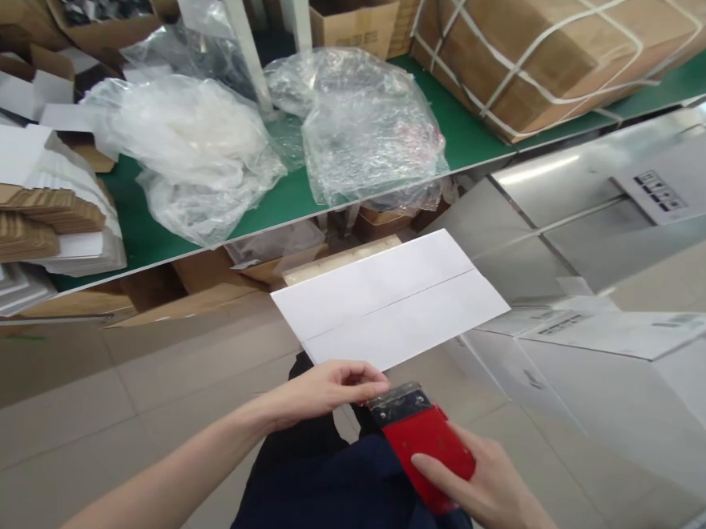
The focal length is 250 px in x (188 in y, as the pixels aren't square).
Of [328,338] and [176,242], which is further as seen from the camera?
[176,242]

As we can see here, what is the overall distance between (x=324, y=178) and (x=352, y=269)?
322 millimetres

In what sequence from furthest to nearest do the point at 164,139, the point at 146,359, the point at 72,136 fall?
1. the point at 146,359
2. the point at 72,136
3. the point at 164,139

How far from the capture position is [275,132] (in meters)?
0.68

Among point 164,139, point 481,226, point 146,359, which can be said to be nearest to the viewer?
point 164,139

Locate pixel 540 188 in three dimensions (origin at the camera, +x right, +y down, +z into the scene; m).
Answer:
(0.563, -0.305, 0.757)

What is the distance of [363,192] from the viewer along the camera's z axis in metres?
0.65

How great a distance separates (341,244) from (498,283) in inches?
33.89

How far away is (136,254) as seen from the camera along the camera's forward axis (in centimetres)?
59.1

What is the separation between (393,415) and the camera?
0.28 metres

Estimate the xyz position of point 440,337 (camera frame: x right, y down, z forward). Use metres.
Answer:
(0.180, 0.200, 0.515)

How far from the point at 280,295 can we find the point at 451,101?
948 mm

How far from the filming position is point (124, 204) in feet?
2.02

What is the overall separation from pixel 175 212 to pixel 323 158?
15.16 inches

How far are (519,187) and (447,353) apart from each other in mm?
944

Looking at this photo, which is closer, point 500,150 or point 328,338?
point 328,338

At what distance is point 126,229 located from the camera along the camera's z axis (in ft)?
1.98

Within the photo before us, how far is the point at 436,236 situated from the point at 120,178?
0.78 m

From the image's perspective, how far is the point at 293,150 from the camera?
0.67m

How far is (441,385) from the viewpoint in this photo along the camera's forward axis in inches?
49.47

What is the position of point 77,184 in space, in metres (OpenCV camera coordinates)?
(-0.482, -0.186, 0.444)

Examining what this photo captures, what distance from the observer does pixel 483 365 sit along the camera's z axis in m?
1.02

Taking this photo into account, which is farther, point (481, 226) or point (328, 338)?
point (481, 226)
